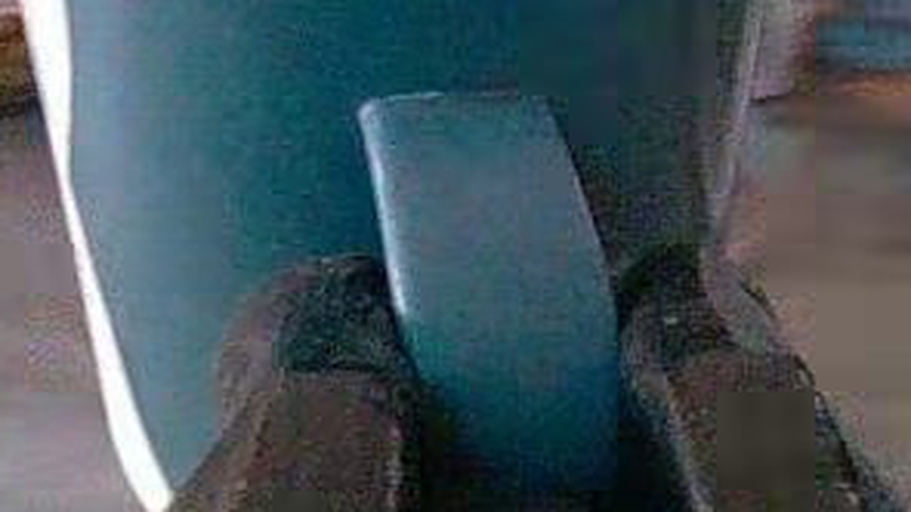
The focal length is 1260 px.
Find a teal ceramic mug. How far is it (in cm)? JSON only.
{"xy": [409, 4], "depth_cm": 9.5}
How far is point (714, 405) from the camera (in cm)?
7.2
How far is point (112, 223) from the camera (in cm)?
12.6
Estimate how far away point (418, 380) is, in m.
0.08
